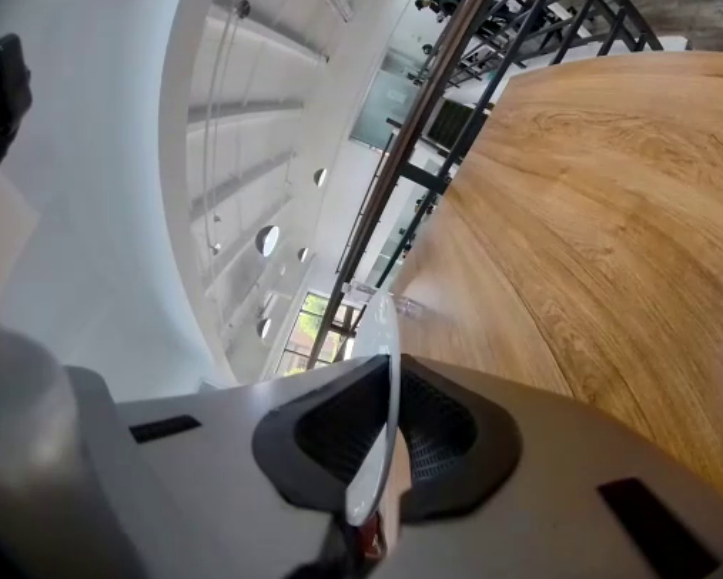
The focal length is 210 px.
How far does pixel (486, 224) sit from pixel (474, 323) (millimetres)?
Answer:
216 millimetres.
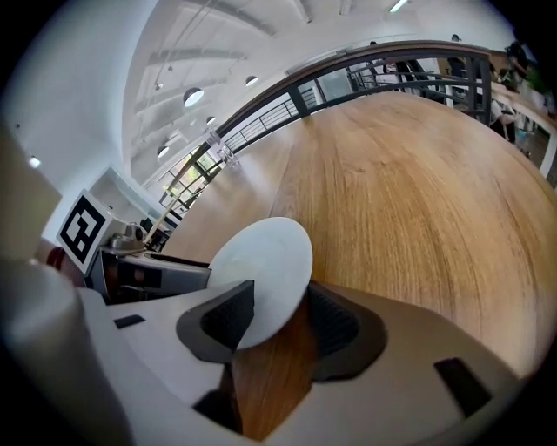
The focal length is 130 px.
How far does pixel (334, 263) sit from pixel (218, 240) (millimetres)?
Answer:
194 millimetres.
